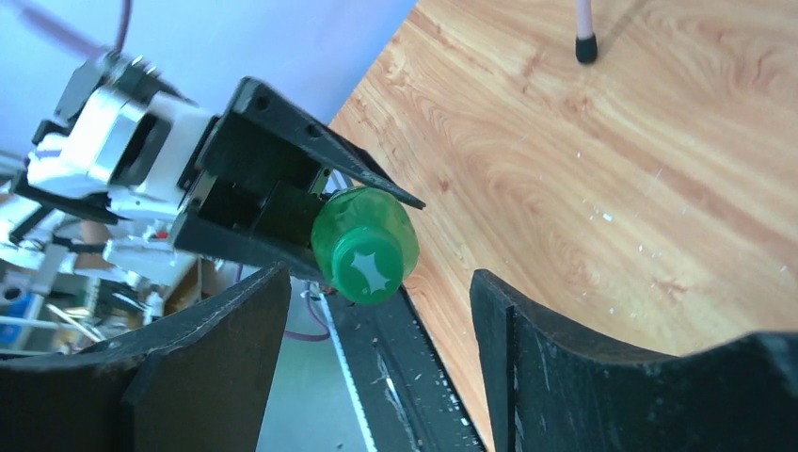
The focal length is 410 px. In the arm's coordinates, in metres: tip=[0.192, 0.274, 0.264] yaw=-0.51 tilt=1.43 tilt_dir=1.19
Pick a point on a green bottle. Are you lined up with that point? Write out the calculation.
Green bottle: at (364, 242)
Spot straight below the gripper: (607, 360)
Gap right in the image: about -0.010 m
Gap up in the image: about 0.016 m
Image right, in the arm's axes = (cos(yaw), sin(yaw)) = (cos(-0.51), sin(-0.51)) = (0.873, -0.488)
Image up, in the arm's axes = (-sin(yaw), cos(yaw)) = (0.488, 0.873)
Move = gap right * image right + gap up * image up = -0.010 * (0.873, -0.488) + 0.016 * (0.488, 0.873) = (-0.001, 0.019) m
New position = tip + move = (0.192, 0.274) + (-0.001, 0.019) = (0.191, 0.293) m
Length of the move = sqrt((-0.001)^2 + 0.019^2) = 0.019 m
Lined up (within 0.02 m)? 0.019 < 0.02, so yes
